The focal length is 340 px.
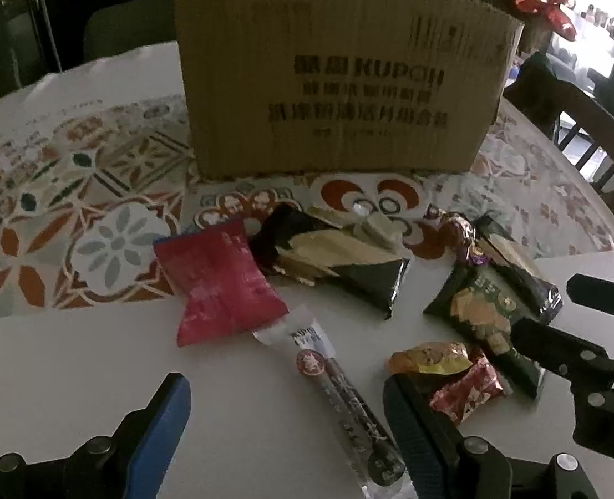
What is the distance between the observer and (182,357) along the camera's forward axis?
156 mm

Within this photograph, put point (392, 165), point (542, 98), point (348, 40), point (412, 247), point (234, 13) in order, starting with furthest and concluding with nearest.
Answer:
point (542, 98), point (392, 165), point (412, 247), point (348, 40), point (234, 13)

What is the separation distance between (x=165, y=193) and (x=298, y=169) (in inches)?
3.93

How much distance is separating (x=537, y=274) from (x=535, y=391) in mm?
88

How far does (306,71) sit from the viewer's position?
0.614ft

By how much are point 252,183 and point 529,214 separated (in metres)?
0.239

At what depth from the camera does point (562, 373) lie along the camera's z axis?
106 mm

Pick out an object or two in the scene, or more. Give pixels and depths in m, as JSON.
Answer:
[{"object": "long sausage stick", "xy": [347, 413], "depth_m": 0.131}, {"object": "pink packet", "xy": [219, 291], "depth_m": 0.160}, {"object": "patterned floral runner", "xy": [31, 224], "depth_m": 0.212}, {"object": "black-and-gold pack", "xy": [336, 263], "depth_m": 0.180}]

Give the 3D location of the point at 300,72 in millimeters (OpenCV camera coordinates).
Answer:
(-2, -108, 187)

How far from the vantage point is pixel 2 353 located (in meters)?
0.141

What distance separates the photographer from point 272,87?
0.632 ft

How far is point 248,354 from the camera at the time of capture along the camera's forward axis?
0.528 ft

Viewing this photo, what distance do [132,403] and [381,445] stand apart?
11.8cm

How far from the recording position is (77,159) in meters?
0.269

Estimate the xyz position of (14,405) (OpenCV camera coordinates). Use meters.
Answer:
(-0.165, 0.082, 0.123)

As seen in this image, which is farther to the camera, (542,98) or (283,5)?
(542,98)

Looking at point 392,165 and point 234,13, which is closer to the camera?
point 234,13

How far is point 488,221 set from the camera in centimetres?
22.8
